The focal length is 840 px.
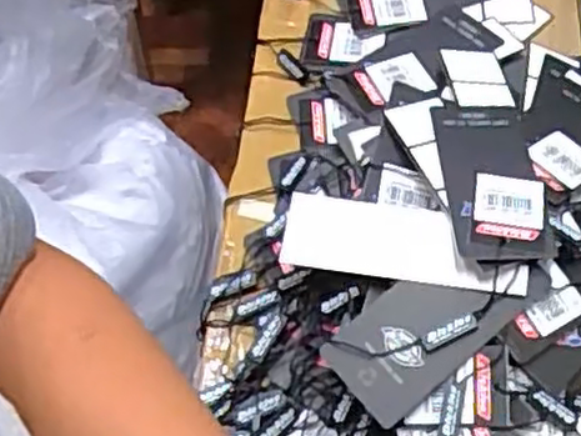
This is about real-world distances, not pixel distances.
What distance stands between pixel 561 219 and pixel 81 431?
0.251 meters

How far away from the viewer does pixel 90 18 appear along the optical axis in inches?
43.42

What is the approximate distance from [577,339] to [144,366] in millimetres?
209

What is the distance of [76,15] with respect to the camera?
3.602 feet

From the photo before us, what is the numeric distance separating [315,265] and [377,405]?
0.075 metres

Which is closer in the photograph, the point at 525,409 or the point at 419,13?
the point at 525,409

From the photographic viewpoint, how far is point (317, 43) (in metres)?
0.547

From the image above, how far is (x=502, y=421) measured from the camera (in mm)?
378

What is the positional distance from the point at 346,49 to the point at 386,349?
0.220 metres

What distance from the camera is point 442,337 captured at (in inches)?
15.44

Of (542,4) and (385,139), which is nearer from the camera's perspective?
(385,139)

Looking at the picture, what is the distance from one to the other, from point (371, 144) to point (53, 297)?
20.1 centimetres

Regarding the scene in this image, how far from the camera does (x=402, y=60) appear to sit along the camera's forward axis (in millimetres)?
517

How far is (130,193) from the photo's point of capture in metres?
1.048

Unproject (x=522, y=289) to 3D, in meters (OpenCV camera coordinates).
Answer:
(0.112, 0.035, 0.399)

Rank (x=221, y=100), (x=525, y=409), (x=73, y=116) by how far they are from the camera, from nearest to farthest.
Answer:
(x=525, y=409) < (x=73, y=116) < (x=221, y=100)

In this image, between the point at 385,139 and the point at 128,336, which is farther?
the point at 385,139

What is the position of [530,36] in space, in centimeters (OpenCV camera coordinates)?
(15.4, -11.7, 53.0)

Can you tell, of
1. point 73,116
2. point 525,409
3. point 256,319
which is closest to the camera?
point 525,409

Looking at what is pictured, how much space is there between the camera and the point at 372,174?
448 millimetres

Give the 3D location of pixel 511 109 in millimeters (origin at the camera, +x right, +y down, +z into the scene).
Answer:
(125, -62, 469)

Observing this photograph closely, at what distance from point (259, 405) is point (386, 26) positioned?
26.1 centimetres

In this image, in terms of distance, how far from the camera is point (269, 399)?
423 mm
